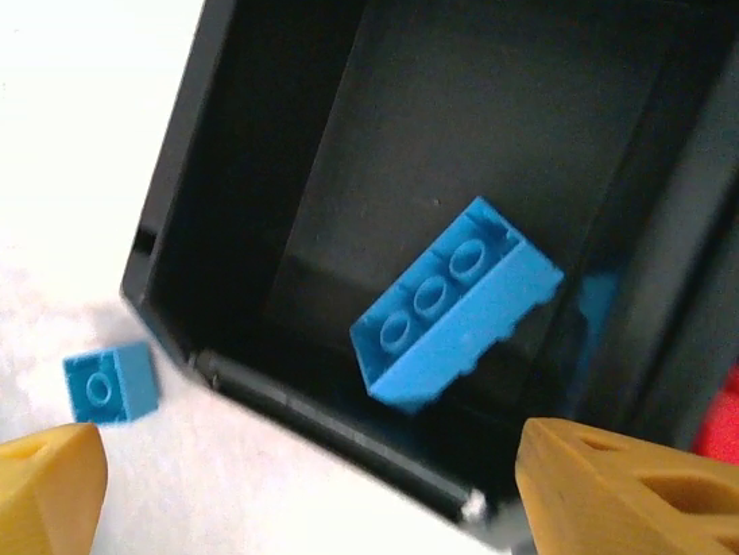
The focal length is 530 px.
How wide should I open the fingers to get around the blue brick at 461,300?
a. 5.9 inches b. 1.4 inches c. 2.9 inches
b. 1.4 inches
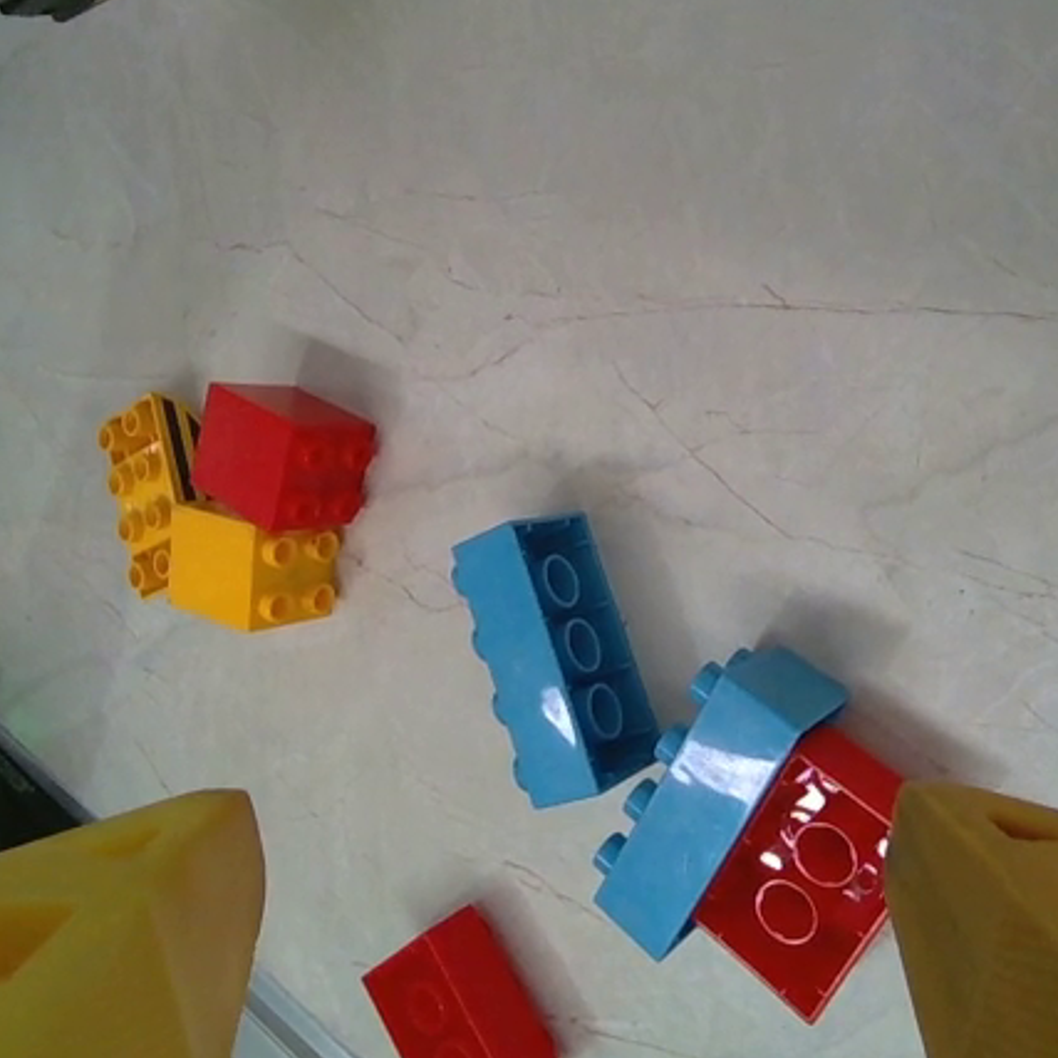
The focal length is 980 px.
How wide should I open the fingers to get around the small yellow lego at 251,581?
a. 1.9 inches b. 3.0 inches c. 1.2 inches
c. 1.2 inches
